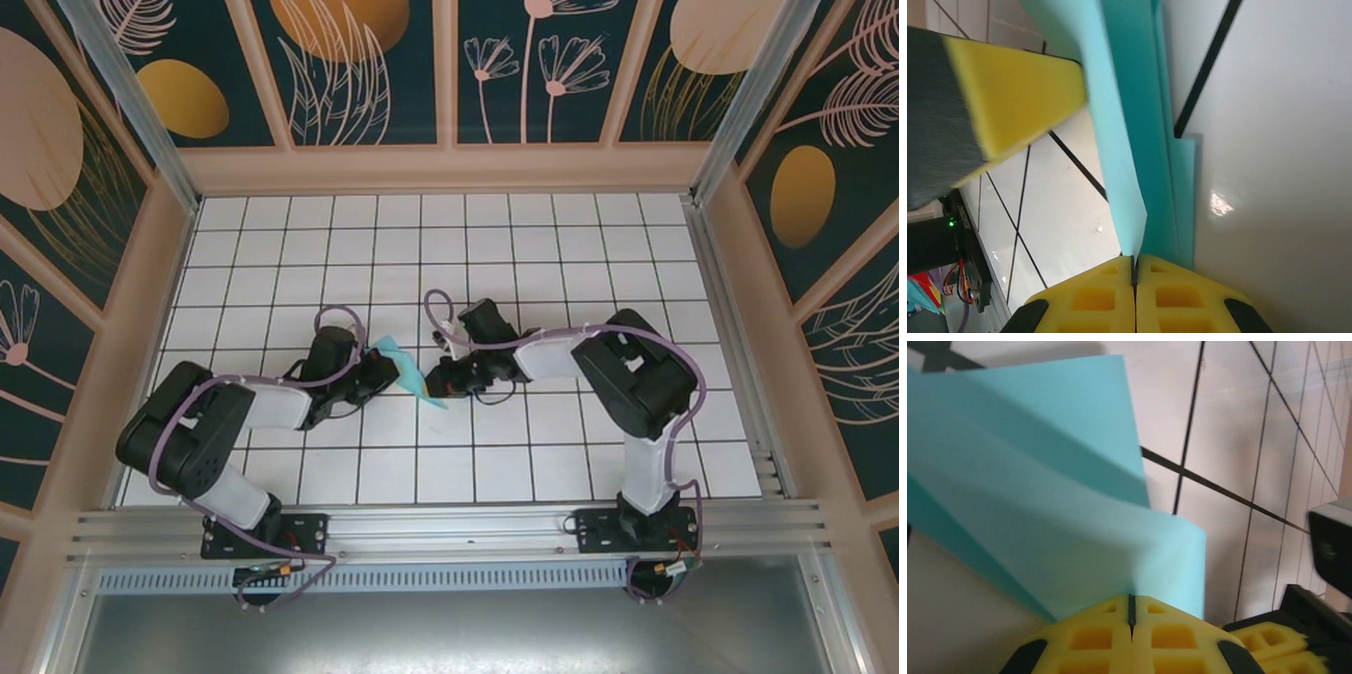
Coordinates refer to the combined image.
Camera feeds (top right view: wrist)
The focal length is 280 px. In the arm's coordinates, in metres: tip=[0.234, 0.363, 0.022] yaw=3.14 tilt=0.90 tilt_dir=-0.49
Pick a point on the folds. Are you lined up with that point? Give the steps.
Folds: at (1140, 139)
Where the gripper would land if lowered straight down: (1156, 261)
Offset right in the image ≈ 0.006 m (as if seen from straight overhead; perspective puts the point's pixel left of the landing spot)
Offset up in the image ≈ 0.045 m
Image right, in the arm's axes = (cos(yaw), sin(yaw)) = (cos(3.14), sin(3.14)) = (-1.000, 0.002)
Image up, in the arm's axes = (-sin(yaw), cos(yaw)) = (-0.002, -1.000)
Move = offset right × image right + offset up × image up = 0.006 × (-1.000, 0.002) + 0.045 × (-0.002, -1.000) = (-0.006, -0.045) m
Target = tip + move = (0.234, 0.363) + (-0.006, -0.045) = (0.228, 0.318) m
Distance to move = √((-0.006)² + (-0.045)²) = 0.045 m
Lined up (within 0.02 m)? 0.045 ≥ 0.02, so no
